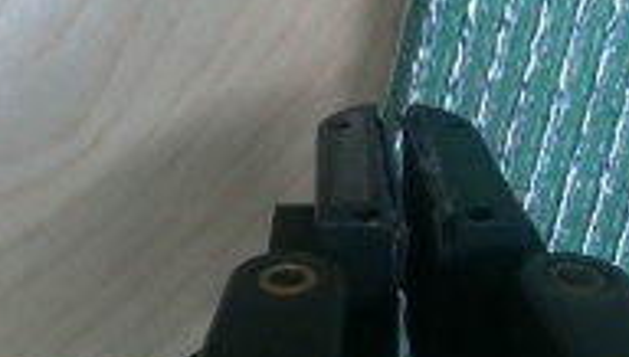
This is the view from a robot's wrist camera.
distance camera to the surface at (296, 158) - 13.4 cm.
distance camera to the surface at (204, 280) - 13.5 cm.
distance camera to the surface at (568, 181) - 12.3 cm.
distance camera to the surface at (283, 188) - 13.5 cm.
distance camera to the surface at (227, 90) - 13.2 cm.
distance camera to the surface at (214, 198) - 13.4 cm.
